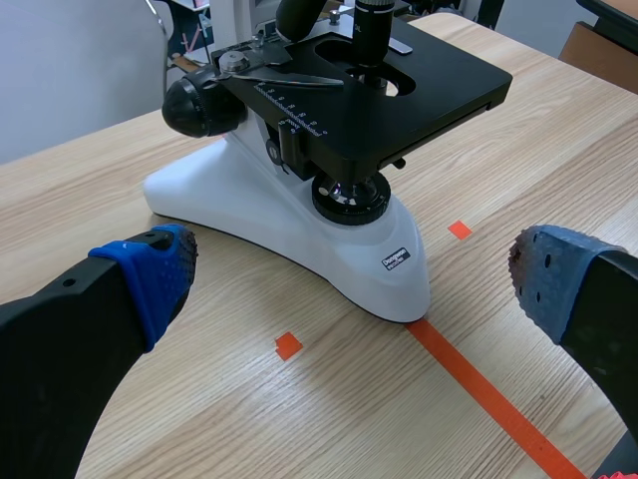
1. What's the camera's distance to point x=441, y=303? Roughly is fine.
around 36 centimeters
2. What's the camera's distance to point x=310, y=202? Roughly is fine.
around 33 centimeters
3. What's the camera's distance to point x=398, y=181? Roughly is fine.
around 46 centimeters
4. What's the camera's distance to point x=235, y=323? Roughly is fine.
around 34 centimeters
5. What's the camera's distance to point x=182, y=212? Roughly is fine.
around 39 centimeters
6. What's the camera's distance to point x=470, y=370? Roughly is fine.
around 32 centimeters
